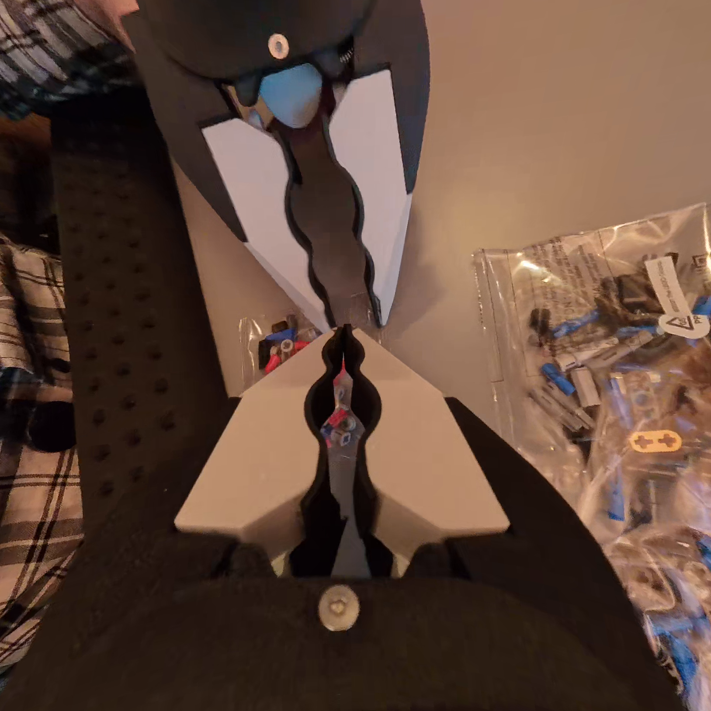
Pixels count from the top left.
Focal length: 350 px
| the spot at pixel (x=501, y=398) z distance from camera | 16.2 centimetres |
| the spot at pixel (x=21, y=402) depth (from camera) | 19.8 centimetres |
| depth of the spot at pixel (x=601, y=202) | 17.3 centimetres |
